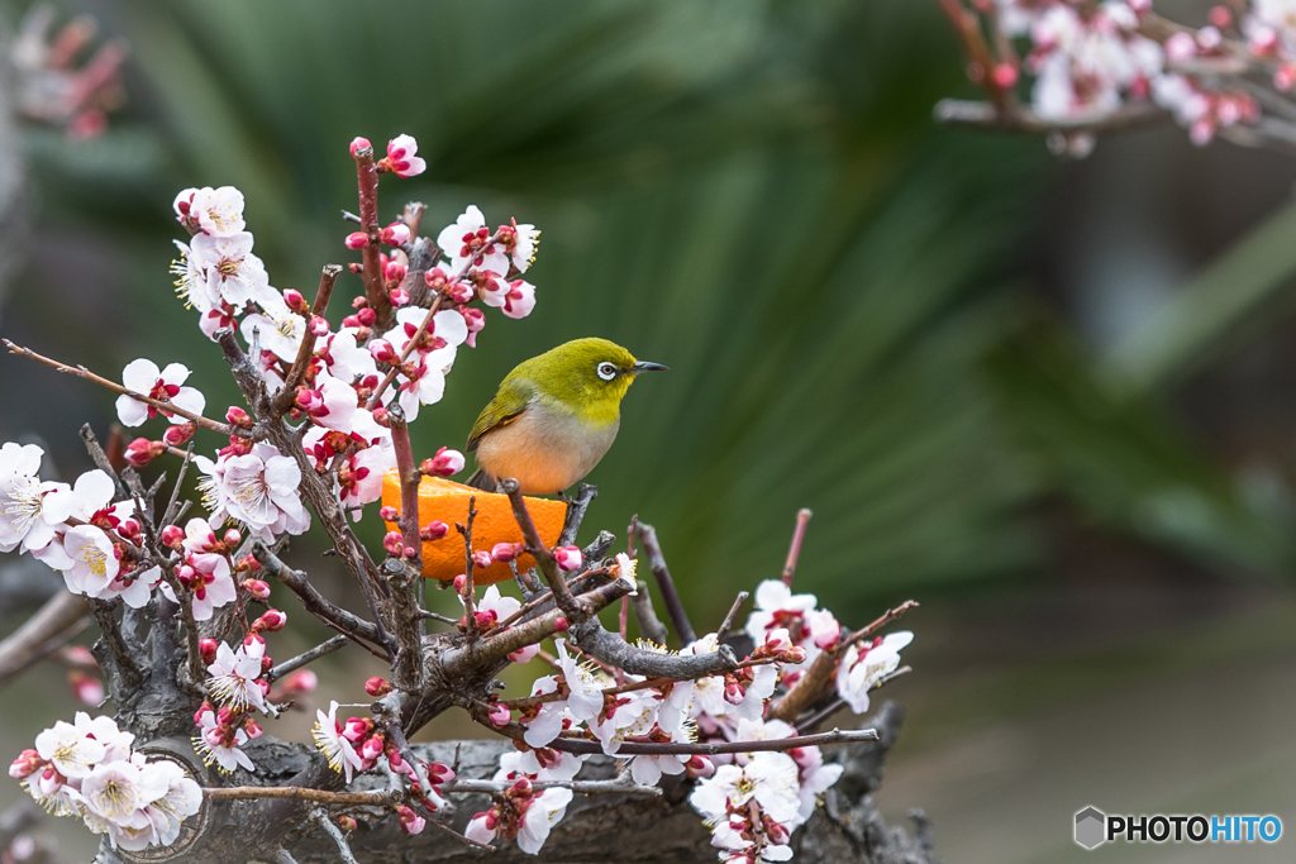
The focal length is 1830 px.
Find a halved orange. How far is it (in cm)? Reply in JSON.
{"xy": [484, 525], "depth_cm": 63.2}
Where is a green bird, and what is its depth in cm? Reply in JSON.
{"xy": [553, 416], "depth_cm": 64.8}
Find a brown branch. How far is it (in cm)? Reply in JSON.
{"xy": [696, 746], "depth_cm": 62.7}
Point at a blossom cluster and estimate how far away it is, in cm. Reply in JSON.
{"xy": [108, 783], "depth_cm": 59.0}
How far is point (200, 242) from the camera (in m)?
0.577
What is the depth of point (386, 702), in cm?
61.3
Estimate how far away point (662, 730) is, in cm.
64.9
